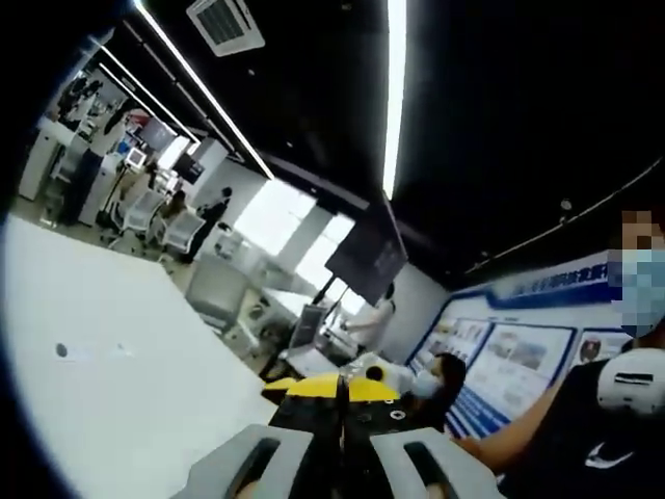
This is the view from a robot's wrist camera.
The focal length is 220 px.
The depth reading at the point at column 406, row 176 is 2.49m.
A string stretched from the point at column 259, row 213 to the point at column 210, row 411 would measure 4.96m.
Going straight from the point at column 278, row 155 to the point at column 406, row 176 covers 2.94m.
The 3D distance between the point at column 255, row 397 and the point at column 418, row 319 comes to 3.77m.
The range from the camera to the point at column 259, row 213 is 4.80m.
